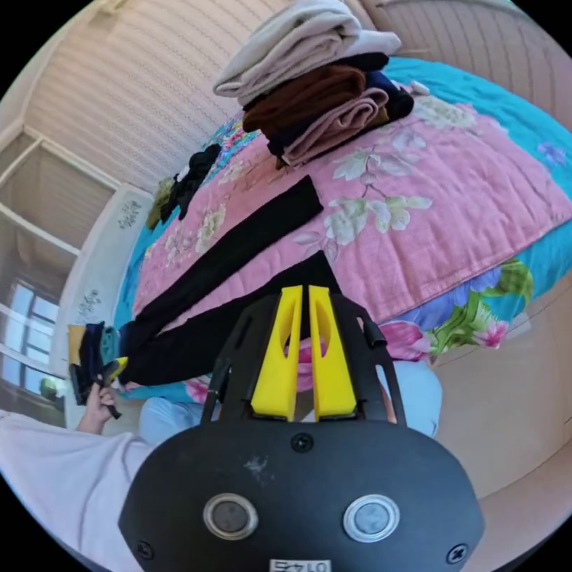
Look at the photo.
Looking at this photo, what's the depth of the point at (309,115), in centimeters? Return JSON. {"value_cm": 35.3}
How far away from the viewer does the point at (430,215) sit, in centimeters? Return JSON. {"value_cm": 22.3}
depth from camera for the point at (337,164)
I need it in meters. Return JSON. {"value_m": 0.376}
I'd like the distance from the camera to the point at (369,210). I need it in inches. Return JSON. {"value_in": 11.5}
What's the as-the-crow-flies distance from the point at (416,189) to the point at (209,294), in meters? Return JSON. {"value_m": 0.506}
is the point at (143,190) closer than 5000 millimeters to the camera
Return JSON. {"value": true}
